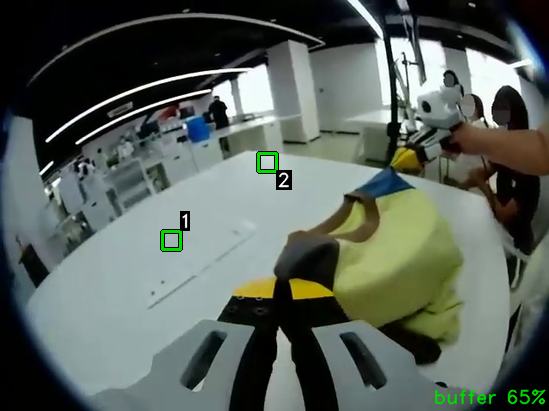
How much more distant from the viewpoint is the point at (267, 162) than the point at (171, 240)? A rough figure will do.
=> Around 0.4 m.
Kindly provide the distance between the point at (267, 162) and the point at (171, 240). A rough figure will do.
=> Around 0.5 m.
